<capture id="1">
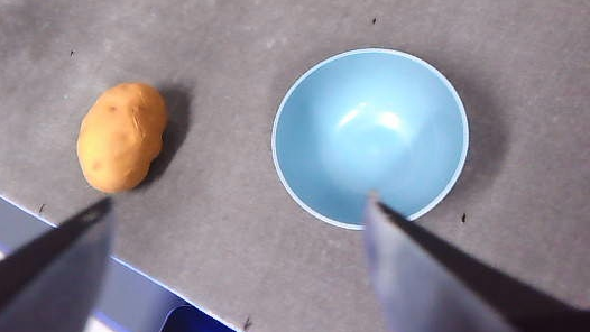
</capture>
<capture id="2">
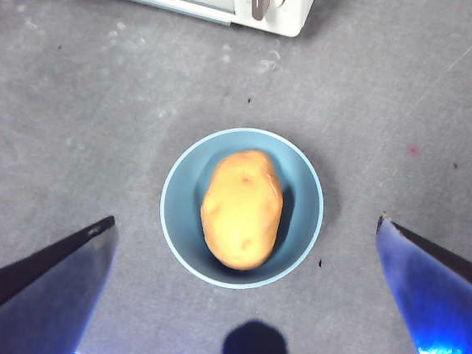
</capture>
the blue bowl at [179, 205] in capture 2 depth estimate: 0.278 metres
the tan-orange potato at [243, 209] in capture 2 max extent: 0.089 metres
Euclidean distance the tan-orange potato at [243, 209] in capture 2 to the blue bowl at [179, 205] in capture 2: 0.050 metres
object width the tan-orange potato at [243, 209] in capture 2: 0.058 metres
